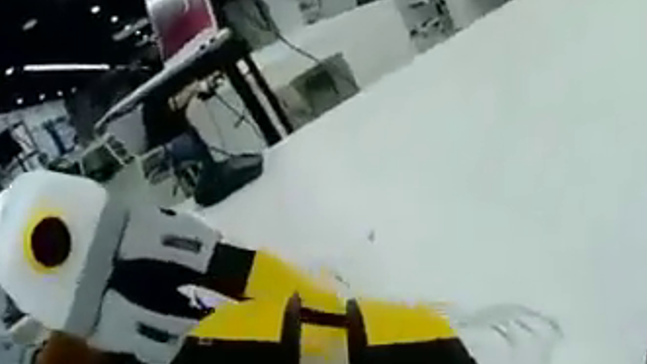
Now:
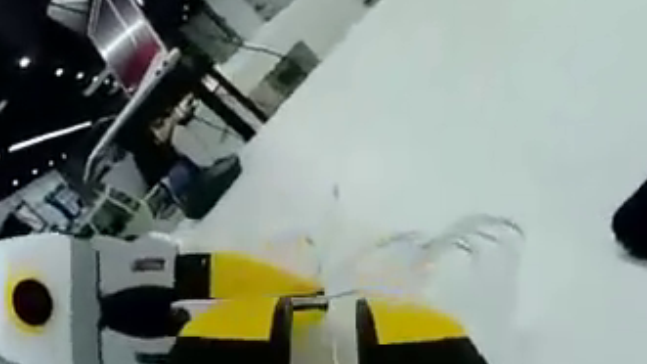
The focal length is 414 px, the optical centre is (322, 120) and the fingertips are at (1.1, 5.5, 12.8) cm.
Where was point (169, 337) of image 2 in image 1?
[176, 318]
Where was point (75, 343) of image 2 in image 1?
[78, 295]
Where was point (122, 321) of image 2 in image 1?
[131, 288]
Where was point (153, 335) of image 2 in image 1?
[161, 311]
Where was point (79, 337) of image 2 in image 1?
[84, 291]
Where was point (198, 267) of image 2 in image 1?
[237, 261]
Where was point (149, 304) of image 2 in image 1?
[165, 279]
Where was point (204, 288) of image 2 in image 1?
[239, 285]
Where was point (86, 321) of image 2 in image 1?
[96, 278]
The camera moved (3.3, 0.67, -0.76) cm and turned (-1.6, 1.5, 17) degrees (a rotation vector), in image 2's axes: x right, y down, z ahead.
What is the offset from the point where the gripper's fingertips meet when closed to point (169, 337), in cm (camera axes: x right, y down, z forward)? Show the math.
In image 1: (176, 318)
Lens distortion: too large to triangulate
Depth by eye ≈ 16.2 cm
Right of the camera ≈ -7.1 cm
Down from the camera ≈ 10.0 cm
Offset = (right, down, depth) − fingertips = (-7.1, 10.0, 16.2) − (1.1, 5.5, 12.8) = (-8.2, 4.5, 3.4) cm
Between the fingers? no
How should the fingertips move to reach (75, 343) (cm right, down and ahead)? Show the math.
In image 1: (78, 295)
Lens distortion: too large to triangulate
Depth by eye ≈ 15.4 cm
Right of the camera ≈ -12.1 cm
Down from the camera ≈ 10.9 cm
Offset = (right, down, depth) − fingertips = (-12.1, 10.9, 15.4) − (1.1, 5.5, 12.8) = (-13.2, 5.4, 2.6) cm
Between the fingers? no
